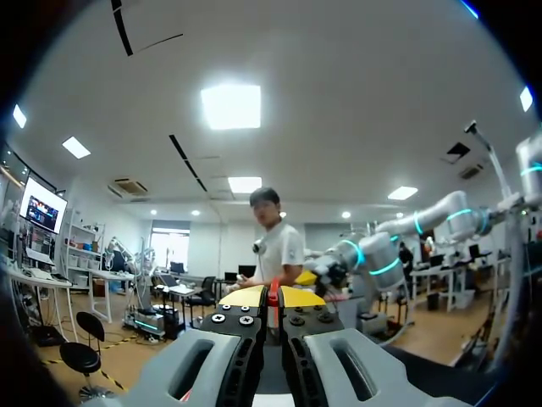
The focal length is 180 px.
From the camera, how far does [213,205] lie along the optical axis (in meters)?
4.05

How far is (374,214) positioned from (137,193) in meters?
6.68

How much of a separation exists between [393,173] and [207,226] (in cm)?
500.3

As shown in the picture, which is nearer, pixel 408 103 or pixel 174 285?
pixel 408 103

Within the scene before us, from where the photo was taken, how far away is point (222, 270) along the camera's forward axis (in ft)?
15.48

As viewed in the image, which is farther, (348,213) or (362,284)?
(348,213)

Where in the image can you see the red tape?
[273,298]

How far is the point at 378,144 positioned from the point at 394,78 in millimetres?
1140

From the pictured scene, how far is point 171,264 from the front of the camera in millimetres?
4695

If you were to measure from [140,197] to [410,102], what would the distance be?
214.93 inches

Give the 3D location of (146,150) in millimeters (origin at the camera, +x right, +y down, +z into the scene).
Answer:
(-1895, -873, 2052)

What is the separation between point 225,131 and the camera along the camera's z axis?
6.387 ft

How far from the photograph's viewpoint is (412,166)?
2586 millimetres

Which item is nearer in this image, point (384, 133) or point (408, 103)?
point (408, 103)

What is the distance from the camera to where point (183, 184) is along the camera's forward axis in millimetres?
3184

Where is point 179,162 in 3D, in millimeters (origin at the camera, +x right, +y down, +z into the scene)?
(-1493, -740, 2466)

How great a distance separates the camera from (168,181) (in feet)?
9.96

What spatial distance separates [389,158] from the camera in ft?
8.02
